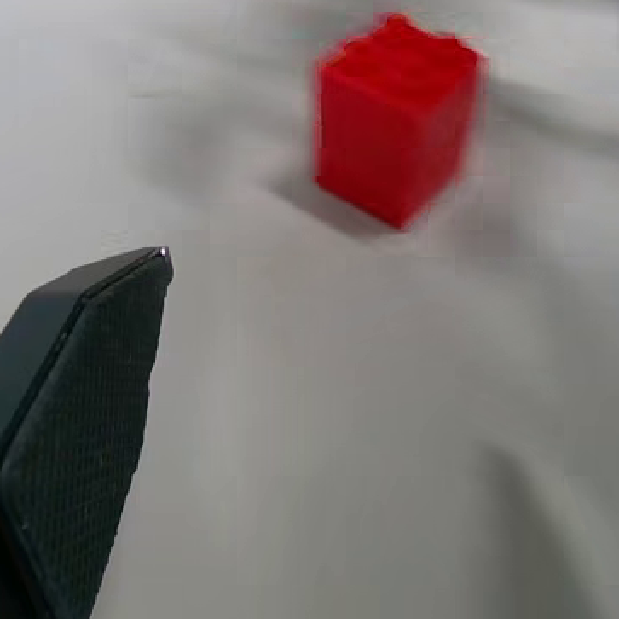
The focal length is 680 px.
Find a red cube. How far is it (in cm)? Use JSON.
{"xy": [396, 123], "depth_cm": 15.1}
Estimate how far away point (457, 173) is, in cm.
18.3
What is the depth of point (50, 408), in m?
0.06
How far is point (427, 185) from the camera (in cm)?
16.8
